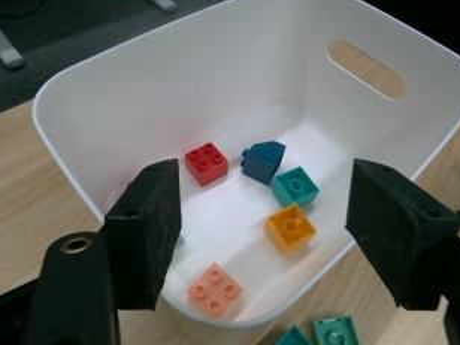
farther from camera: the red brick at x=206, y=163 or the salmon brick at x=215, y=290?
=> red brick
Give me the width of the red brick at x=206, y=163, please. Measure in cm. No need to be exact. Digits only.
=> 4
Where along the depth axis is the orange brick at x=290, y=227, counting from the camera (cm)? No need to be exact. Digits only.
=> 28
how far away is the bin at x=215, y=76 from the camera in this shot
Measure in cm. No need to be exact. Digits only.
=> 29
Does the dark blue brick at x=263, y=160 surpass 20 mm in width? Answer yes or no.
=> Yes.
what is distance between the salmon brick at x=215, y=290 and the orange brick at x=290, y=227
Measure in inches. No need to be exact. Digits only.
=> 3
